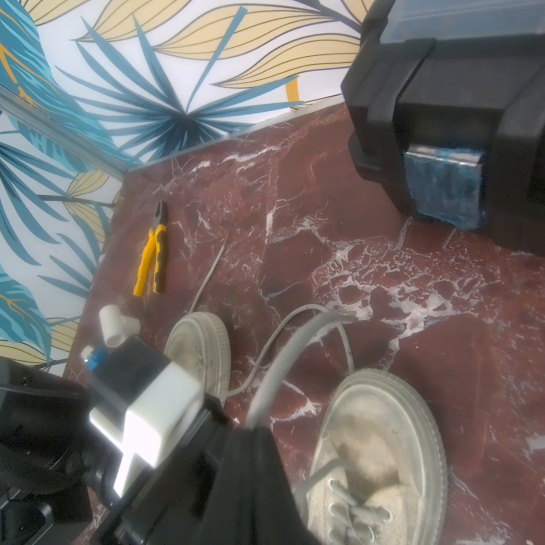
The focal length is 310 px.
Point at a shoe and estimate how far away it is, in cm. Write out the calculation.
Location: (380, 487)
Opposite edges: (313, 457), (444, 457)
Size in pixels = 444 - 313 = 131 px
Actual size ≈ 10.0 cm
Depth = focal length * actual size / size in pixels = 310 * 10.0 / 131 = 23.7 cm
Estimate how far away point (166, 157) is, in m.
0.667
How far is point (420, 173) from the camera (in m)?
0.206
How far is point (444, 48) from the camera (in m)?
0.159
